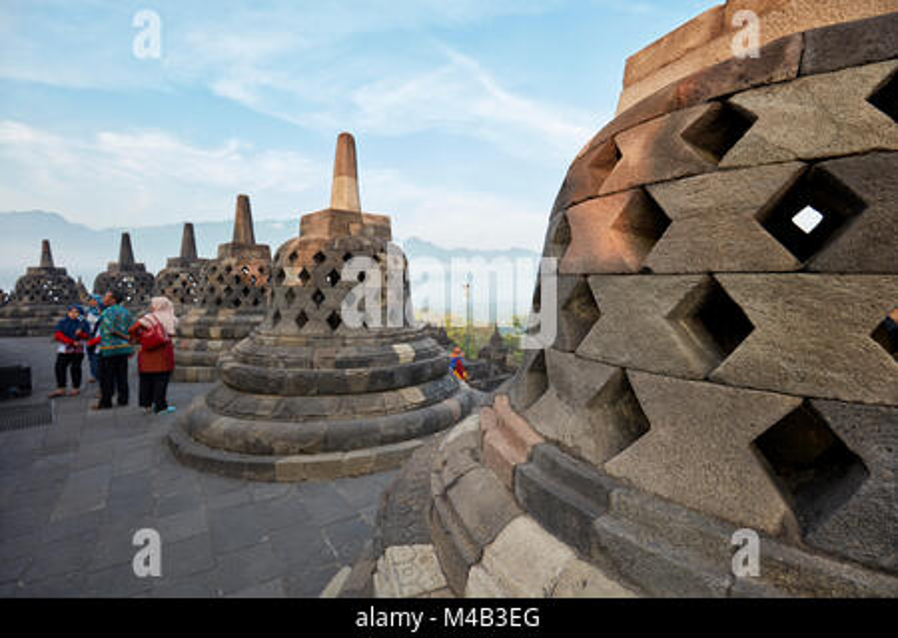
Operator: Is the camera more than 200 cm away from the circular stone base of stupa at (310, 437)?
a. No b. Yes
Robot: b.
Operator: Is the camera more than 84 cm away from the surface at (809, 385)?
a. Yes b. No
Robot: a.
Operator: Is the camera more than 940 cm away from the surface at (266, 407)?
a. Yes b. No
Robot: b.
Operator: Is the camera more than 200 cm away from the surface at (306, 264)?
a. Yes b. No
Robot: a.
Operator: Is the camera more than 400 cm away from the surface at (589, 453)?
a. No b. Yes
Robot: a.
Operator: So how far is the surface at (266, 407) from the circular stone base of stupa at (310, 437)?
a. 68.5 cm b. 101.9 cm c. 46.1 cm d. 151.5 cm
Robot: a.
